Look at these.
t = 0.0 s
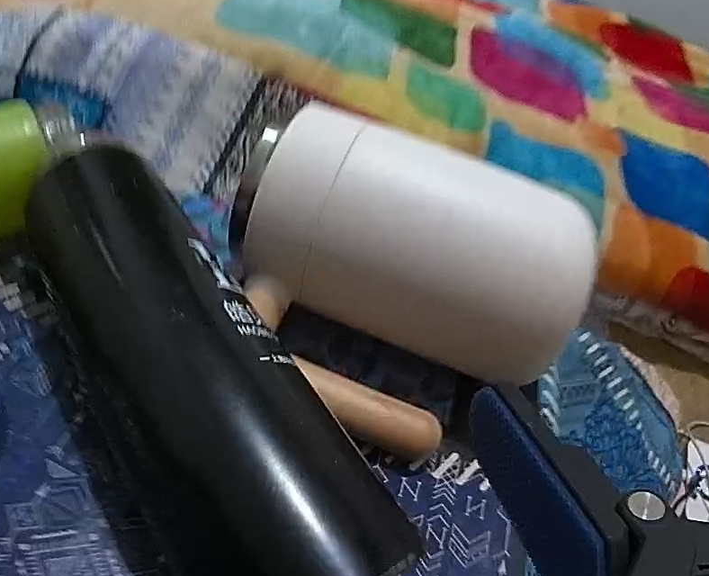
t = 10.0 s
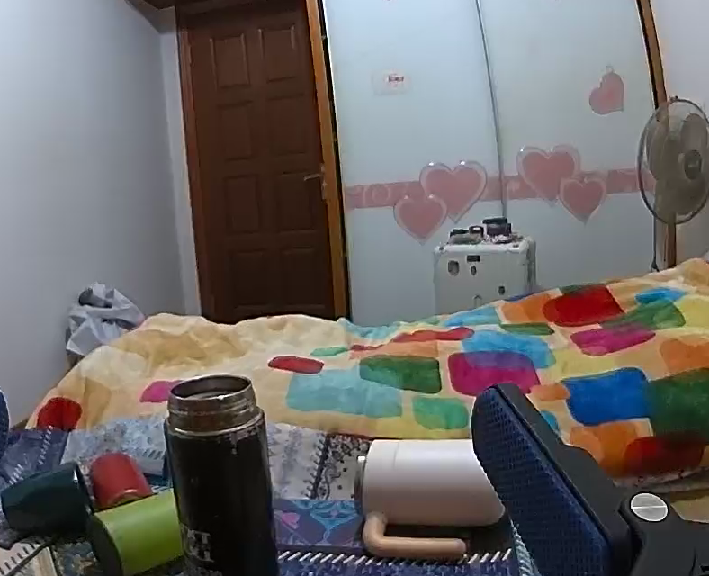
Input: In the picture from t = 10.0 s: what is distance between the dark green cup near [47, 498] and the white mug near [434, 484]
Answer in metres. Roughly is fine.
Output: 0.37
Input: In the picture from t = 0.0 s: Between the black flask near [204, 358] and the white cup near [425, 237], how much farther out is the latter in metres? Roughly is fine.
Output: 0.05
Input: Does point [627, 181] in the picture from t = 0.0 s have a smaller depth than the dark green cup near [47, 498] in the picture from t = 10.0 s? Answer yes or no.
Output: no
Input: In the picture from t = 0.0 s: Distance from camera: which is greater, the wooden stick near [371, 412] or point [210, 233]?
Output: point [210, 233]
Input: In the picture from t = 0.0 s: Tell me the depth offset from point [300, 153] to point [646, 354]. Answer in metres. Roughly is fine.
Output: 0.38
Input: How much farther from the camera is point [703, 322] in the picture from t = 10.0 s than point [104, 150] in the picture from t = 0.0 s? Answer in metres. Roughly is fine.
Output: 0.78
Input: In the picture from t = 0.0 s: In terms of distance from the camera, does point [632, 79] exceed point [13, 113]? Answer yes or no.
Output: yes
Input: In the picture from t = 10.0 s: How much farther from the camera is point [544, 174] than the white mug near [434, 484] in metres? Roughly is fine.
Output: 1.76
